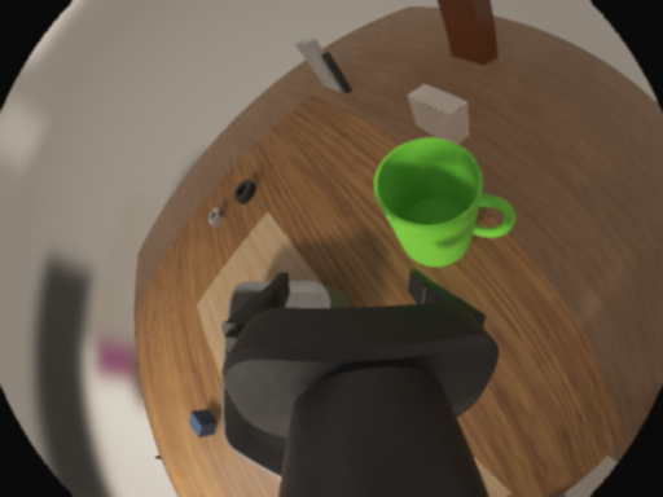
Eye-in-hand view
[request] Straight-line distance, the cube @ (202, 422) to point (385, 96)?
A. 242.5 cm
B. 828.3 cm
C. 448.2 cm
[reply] A
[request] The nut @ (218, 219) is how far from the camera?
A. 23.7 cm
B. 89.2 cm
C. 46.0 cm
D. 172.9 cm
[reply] C
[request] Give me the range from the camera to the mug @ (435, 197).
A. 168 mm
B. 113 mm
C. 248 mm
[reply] C
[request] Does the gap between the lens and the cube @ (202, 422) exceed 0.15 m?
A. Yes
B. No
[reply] A
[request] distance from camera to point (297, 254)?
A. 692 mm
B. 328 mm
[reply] B
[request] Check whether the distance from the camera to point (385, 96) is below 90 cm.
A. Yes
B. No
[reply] B
